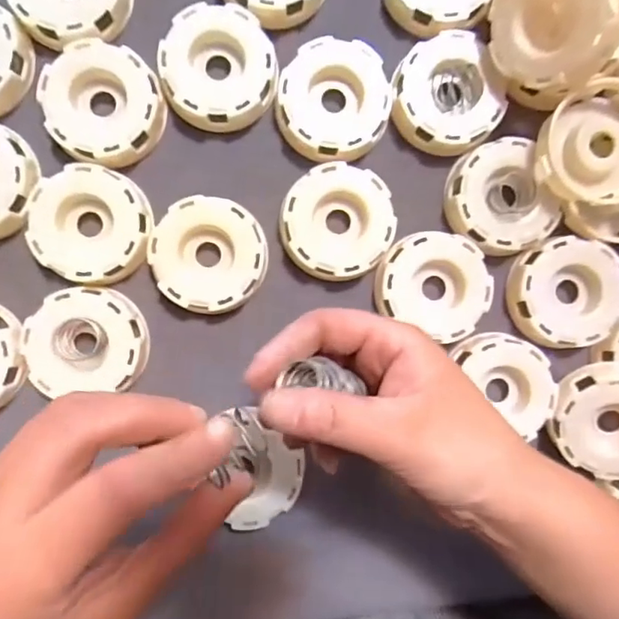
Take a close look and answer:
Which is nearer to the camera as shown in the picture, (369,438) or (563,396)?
(369,438)

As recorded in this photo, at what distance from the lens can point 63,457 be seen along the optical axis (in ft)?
0.519

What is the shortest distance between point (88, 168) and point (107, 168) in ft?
0.034

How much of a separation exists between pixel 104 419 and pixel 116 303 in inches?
6.14

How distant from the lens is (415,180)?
0.337m

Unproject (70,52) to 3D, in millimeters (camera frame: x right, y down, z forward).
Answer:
(-132, -143, 305)

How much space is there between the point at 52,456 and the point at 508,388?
10.44 inches

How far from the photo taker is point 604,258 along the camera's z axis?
32.3 centimetres

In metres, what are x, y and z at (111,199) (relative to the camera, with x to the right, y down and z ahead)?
(-0.111, -0.061, 0.308)

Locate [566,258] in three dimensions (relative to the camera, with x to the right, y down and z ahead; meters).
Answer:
(0.151, -0.030, 0.323)

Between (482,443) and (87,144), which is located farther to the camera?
(87,144)

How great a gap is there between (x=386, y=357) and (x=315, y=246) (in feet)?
0.377

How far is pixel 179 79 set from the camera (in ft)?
1.013

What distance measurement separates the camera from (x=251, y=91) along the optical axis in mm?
311

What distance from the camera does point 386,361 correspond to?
0.717 ft

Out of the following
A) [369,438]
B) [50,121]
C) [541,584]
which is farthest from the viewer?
[50,121]

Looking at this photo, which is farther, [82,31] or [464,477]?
[82,31]

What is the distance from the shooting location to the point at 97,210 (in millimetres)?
315

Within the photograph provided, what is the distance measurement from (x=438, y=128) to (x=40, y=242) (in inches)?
9.22

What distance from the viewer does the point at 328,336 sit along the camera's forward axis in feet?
0.729

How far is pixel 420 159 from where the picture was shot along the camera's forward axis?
0.335 meters

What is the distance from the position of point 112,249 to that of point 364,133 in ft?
0.517

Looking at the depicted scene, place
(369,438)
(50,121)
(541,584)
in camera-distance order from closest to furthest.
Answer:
(369,438) → (541,584) → (50,121)
